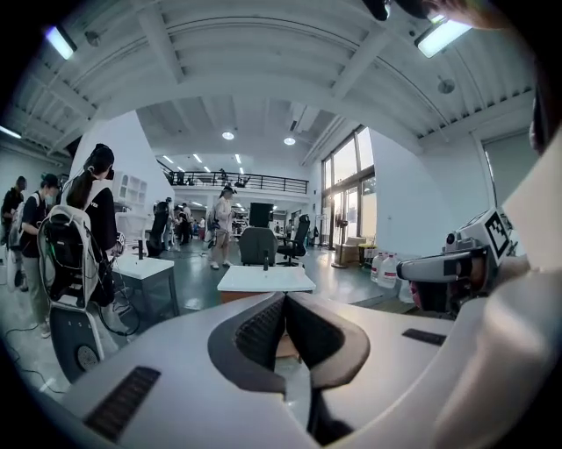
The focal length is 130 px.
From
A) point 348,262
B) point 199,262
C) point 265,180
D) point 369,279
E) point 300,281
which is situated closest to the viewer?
point 300,281

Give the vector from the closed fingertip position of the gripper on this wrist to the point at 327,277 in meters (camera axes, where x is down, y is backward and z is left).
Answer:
(0.859, -2.136, -0.809)

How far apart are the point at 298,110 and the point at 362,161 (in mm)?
2978

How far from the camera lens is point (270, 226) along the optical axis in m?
2.067

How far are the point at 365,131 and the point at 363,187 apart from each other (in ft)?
6.192

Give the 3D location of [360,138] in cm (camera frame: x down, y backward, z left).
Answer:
(-299.4, -364.0, -263.3)

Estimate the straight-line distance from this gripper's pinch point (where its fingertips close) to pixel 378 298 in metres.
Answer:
2.051

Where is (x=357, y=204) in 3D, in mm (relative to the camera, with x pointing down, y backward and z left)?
(-711, -3865, -2384)

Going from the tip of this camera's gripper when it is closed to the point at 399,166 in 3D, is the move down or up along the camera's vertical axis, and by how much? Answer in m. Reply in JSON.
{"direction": "up", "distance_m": 1.339}

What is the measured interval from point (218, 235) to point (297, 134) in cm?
585.4

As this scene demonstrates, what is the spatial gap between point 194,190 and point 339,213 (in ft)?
22.119

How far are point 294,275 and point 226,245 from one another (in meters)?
1.944

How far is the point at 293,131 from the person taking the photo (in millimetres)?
5351

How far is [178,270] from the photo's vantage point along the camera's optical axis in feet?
6.325

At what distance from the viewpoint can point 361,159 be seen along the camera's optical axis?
367.7 centimetres

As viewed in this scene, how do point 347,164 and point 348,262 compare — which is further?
point 347,164

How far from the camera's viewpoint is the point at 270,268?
1121mm

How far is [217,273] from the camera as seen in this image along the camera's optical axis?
2080 millimetres

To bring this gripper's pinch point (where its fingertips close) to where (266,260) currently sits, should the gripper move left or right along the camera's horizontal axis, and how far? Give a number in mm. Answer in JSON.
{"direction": "left", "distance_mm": 134}

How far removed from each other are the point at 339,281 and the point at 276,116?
631.7 centimetres

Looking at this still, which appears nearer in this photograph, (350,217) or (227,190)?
(227,190)

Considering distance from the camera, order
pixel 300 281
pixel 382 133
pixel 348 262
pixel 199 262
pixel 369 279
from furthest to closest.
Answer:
pixel 348 262
pixel 199 262
pixel 369 279
pixel 382 133
pixel 300 281

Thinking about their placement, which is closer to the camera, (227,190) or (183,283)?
(183,283)

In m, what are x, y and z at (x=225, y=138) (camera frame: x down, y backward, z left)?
(-4.181, -5.265, 2.684)

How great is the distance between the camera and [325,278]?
2.215 m

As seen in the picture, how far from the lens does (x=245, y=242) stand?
1.416 m

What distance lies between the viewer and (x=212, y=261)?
2467mm
